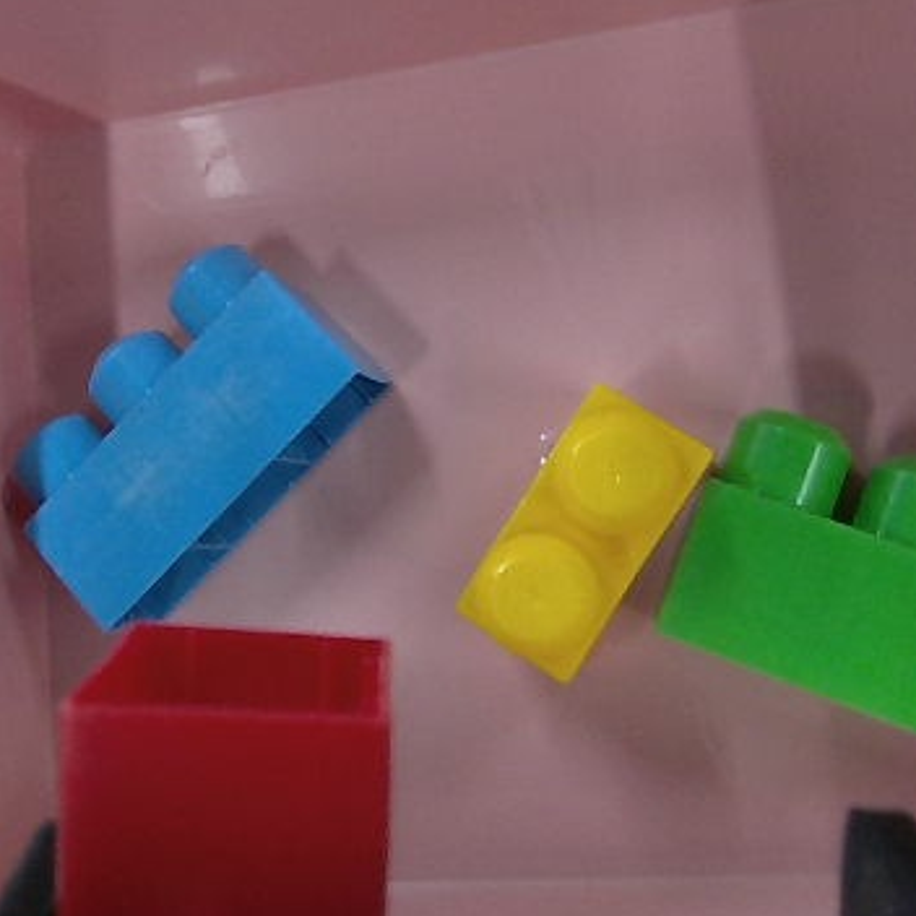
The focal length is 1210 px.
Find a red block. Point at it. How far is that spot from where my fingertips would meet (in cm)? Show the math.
Where the fingertips would meet: at (467, 845), depth ~ 16.0 cm
Red block: at (219, 823), depth ~ 11.8 cm
Ahead = object depth - fingertip depth = 11.8 - 16.0 = -4.2 cm
Right of the fingertips ~ -2.7 cm
Down from the fingertips ~ -1.7 cm
Total distance = sqrt(ahead**2 + right**2 + down**2) = sqrt((-4.2)**2 + (-2.7)**2 + (-1.7)**2) = 5.3 cm
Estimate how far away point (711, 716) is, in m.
0.301
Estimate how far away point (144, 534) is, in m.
0.305
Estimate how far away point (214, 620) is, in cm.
33.6
